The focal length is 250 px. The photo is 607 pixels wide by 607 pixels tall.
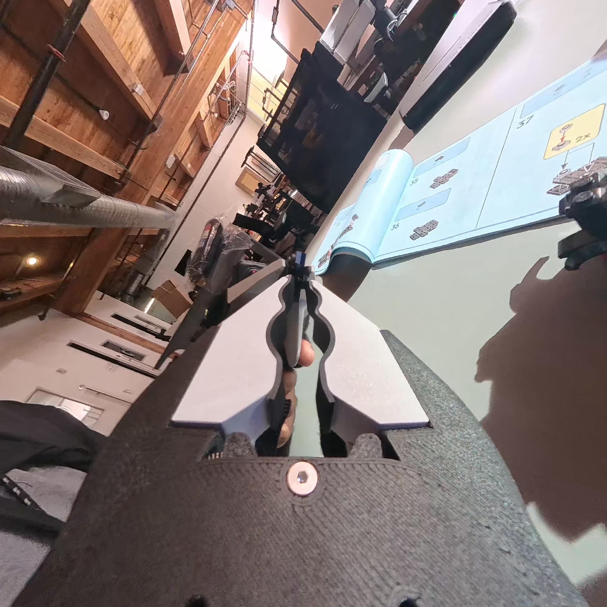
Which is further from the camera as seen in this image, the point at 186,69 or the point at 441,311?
the point at 186,69

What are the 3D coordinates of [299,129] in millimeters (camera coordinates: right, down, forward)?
(-17, -830, 1214)

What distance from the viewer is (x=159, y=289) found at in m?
2.352

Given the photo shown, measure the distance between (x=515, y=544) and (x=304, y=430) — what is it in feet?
0.629

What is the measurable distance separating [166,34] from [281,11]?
185.7 centimetres

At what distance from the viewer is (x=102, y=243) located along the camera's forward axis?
4.634 meters

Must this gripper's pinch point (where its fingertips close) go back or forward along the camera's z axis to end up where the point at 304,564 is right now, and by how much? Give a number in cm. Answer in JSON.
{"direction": "back", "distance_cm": 11.3}

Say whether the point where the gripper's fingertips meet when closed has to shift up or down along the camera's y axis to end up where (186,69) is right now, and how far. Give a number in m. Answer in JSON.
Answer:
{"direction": "up", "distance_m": 4.092}

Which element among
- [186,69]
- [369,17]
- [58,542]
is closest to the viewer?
[58,542]

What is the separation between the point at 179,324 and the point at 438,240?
181.5cm

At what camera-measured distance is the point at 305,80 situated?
108.8 centimetres

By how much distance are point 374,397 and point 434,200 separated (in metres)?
0.215

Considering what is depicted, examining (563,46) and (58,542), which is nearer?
(58,542)

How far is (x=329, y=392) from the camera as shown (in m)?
0.072

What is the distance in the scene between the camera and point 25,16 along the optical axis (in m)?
2.299

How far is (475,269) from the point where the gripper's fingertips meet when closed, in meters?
0.108

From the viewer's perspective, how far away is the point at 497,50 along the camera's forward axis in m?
0.267

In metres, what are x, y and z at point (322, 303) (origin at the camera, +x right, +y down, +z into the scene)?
(0.008, 0.000, 0.112)

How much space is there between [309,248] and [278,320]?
1.327 ft

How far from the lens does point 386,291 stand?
0.725 ft

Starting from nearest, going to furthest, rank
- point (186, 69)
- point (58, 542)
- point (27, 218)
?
1. point (58, 542)
2. point (27, 218)
3. point (186, 69)

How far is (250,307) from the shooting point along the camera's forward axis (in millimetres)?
106

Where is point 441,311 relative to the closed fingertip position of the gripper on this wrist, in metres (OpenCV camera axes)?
(0.090, 0.020, 0.010)

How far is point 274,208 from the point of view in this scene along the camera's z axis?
368.1cm

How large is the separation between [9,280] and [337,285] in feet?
18.885

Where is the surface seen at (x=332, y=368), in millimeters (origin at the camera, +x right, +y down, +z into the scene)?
(9, 20, 79)
